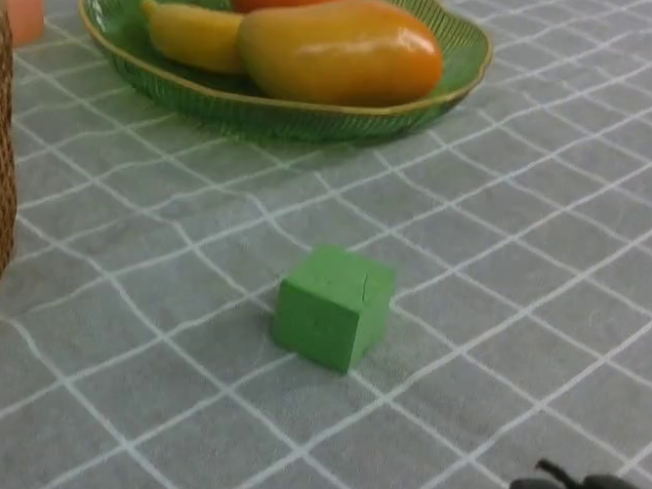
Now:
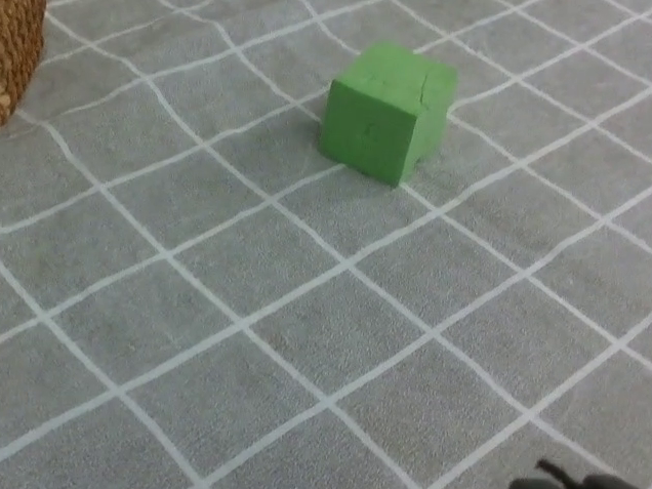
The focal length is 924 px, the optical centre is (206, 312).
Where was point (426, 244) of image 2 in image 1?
[375, 430]
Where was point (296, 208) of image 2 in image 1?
[251, 397]
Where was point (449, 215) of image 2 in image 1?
[396, 402]
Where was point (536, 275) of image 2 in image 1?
[479, 459]
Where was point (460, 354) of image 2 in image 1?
out of view
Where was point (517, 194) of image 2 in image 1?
[458, 380]
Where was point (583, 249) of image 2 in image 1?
[522, 433]
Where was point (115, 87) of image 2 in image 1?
[80, 285]
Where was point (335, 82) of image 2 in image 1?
[285, 281]
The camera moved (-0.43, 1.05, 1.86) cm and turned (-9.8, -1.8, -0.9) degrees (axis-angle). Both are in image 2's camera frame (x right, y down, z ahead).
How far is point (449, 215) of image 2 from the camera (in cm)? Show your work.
Match in image 1: (396, 402)
Lens distortion: small
With the camera's turn undone = (396, 402) rotated by (9.8, 1.8, 0.9) degrees = (426, 247)
Parallax in y = 247 - 215 = 32 px
Pixels from centre = 247 - 312 = -65 px
Depth = (focal length * move down - pixels from centre * move ahead) / parallax = (924 * 1.05 - (-65) * 1.86) / 32 = (970.2 - (-120.9)) / 32 = 1091.1 / 32 = 34.1 cm
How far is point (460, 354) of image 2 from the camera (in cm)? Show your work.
Match in image 1: out of view, so can't triangulate
Depth by eye ~ 30.0 cm
